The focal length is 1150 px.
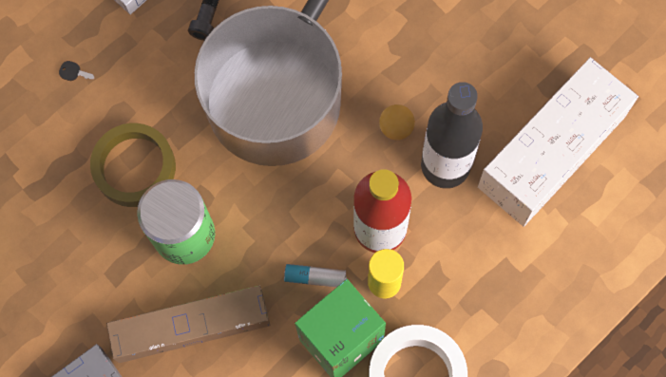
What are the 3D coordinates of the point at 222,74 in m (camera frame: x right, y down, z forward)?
(-0.136, -0.141, 1.425)

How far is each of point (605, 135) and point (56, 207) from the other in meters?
0.66

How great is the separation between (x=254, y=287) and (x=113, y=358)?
176 millimetres

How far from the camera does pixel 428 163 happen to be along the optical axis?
1.33 meters

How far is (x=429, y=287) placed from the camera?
1348mm

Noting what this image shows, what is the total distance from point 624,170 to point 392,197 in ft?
1.12

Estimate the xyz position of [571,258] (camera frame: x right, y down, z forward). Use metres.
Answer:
(0.280, 0.082, 1.355)

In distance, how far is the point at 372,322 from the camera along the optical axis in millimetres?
1213

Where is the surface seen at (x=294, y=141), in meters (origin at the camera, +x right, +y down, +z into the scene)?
(-0.043, -0.053, 1.319)

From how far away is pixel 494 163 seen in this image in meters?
1.31

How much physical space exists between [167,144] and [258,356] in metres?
0.28

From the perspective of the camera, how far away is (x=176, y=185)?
50.17 inches

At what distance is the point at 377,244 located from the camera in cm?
131.8

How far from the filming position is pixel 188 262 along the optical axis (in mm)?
1351

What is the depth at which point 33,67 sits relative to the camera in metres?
1.44

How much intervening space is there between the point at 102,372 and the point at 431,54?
0.55 metres

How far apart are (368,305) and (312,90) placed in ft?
1.05

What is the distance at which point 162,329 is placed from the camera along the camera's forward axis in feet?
4.28
